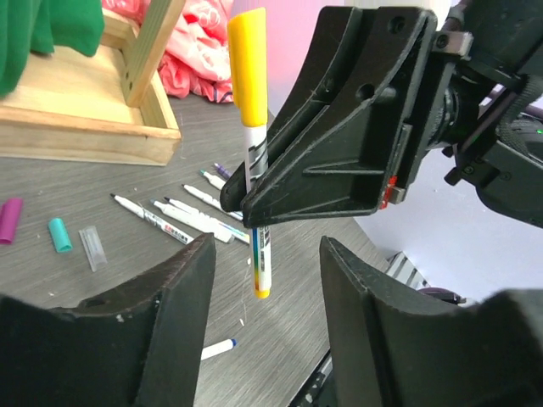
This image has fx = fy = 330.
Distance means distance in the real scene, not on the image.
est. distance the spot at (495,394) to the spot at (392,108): 14.7 cm
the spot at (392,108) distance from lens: 16.1 cm
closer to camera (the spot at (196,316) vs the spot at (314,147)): the spot at (196,316)
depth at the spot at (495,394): 3.5 cm
